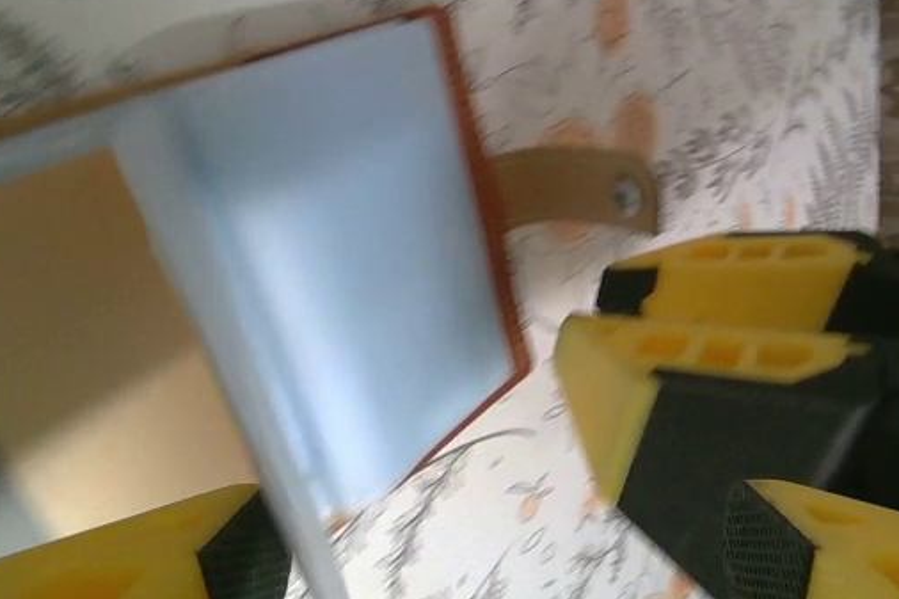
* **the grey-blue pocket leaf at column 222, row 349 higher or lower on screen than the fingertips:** higher
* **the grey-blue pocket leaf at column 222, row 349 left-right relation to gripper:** left
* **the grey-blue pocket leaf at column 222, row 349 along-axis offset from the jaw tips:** 4.0 cm
